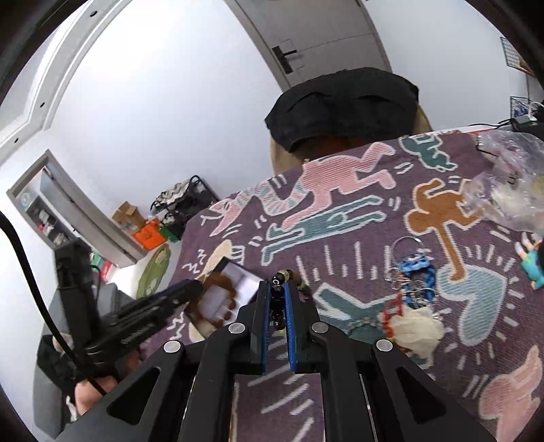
Depth reading at the spot at 316,254 in centimeters? A rough figure will do. -> 32
From this vantage point, how far off is the spot at 239,250 in centimeters? A rough figure will do. -> 41
What's the distance to the spot at 169,327 from the camera position in centimeters? A rough figure will do. -> 35
Camera-to-spot at 413,126 range in centimeters? A rough figure will do. -> 42
Depth comparison between the spot at 172,272 and the spot at 160,71: which is farther? -> spot at 172,272
What is the direct line distance between the spot at 316,254 and the spot at 169,327 in centimeters? A rough figure will do. -> 32
Please compute the straight-line distance between the spot at 383,293 and the spot at 160,71. In centimeters, please. A rough figure will do. -> 190
Depth to the spot at 383,293, please. In centimeters, please. A rough figure will do. -> 23
